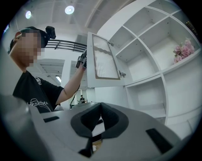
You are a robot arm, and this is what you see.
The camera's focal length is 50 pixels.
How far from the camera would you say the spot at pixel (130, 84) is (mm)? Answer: 325 millimeters
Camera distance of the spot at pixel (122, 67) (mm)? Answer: 449 millimeters
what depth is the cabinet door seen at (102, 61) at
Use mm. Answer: 331 millimeters
